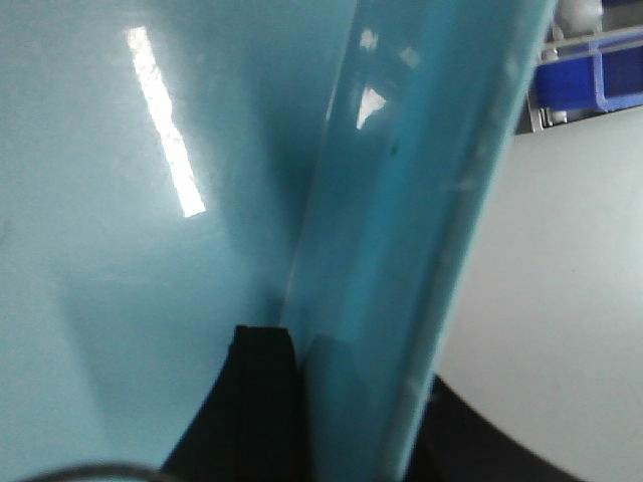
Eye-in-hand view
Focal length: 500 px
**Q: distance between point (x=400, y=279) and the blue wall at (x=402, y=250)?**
0.4 centimeters

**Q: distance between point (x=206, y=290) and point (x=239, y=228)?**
2.5 centimeters

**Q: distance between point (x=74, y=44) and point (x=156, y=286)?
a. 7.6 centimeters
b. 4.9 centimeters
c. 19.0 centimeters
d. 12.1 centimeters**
a. 7.6 centimeters

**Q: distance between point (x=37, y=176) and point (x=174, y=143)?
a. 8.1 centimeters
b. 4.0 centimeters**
b. 4.0 centimeters

